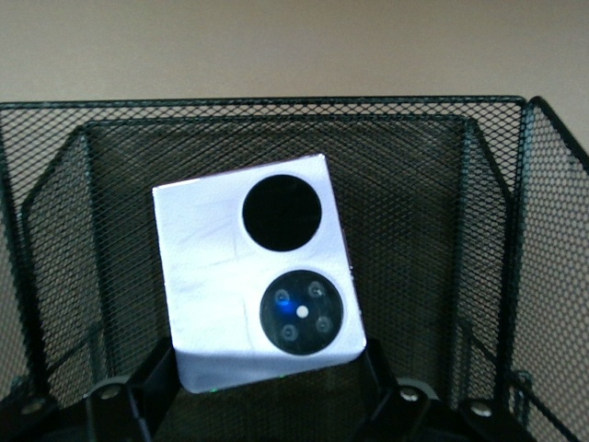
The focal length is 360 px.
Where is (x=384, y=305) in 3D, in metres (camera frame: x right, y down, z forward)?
(0.060, 0.057, 0.244)

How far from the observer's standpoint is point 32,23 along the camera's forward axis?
0.219 metres

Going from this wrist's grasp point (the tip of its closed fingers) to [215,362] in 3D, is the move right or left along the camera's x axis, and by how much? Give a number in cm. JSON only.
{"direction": "left", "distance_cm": 2.0}

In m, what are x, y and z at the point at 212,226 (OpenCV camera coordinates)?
(-0.033, 0.002, 0.139)

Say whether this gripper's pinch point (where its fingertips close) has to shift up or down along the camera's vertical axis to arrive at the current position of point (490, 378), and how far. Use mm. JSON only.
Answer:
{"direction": "down", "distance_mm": 28}

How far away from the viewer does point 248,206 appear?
140 millimetres

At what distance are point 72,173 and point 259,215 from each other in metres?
0.142

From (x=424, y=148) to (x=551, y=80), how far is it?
0.090m

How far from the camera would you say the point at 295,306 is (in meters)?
0.137

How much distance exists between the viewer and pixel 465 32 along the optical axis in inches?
8.63

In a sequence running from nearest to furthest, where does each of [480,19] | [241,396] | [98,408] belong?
[98,408] < [480,19] < [241,396]

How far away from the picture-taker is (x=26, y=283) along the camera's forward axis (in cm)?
16.6

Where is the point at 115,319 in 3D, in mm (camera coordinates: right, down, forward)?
(-124, 66, 242)

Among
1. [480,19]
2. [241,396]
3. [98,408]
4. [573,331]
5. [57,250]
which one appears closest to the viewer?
[98,408]

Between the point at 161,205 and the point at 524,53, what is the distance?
0.767 ft

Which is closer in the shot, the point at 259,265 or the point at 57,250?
the point at 259,265

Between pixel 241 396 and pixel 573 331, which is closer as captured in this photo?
pixel 573 331

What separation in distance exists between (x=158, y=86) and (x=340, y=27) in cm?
12.0

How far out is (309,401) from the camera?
0.818 feet

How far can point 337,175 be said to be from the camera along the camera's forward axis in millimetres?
231

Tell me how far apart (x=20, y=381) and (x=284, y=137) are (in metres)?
0.187

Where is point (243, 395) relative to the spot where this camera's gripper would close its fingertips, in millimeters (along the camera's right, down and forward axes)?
(-27, 62, 85)

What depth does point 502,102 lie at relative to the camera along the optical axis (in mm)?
174

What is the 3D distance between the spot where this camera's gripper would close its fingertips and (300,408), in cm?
11.3

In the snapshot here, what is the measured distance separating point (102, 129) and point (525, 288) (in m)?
0.255

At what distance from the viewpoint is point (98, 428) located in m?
0.093

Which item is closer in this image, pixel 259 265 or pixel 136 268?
pixel 259 265
